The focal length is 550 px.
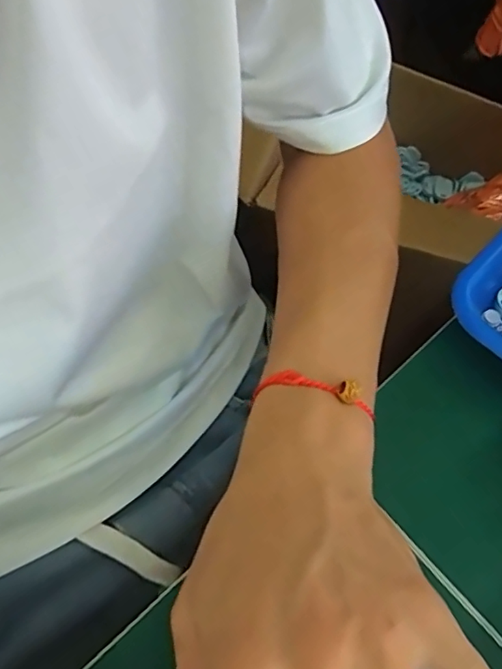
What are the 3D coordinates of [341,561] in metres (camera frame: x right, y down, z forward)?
(0.030, 0.071, 0.180)

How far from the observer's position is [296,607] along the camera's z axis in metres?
0.170

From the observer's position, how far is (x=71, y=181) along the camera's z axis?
0.664 ft

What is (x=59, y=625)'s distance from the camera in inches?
13.31

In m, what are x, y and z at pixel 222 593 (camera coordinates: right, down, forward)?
(-0.007, 0.078, 0.180)

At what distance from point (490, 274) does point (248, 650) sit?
22.7cm

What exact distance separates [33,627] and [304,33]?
33.7 cm

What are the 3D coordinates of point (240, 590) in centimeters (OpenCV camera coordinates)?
(-0.2, 7.6, 17.7)

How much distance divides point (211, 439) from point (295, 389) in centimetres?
14.9

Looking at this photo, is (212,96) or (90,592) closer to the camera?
(212,96)

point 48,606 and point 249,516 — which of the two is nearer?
point 249,516

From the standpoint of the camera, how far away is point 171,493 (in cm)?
34.0

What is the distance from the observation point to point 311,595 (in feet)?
0.565

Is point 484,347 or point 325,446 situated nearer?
point 325,446

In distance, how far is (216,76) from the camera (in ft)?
0.734

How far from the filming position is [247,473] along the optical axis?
215 mm

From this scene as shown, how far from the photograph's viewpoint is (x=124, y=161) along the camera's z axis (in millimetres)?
222

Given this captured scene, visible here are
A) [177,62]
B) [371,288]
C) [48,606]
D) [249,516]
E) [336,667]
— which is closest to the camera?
[336,667]

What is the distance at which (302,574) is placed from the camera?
0.177m

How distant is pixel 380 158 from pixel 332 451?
0.165 metres

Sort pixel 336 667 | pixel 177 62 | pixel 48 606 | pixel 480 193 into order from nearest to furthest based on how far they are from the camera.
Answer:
pixel 336 667 < pixel 177 62 < pixel 48 606 < pixel 480 193

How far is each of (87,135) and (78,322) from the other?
0.080m

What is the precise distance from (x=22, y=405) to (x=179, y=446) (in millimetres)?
119
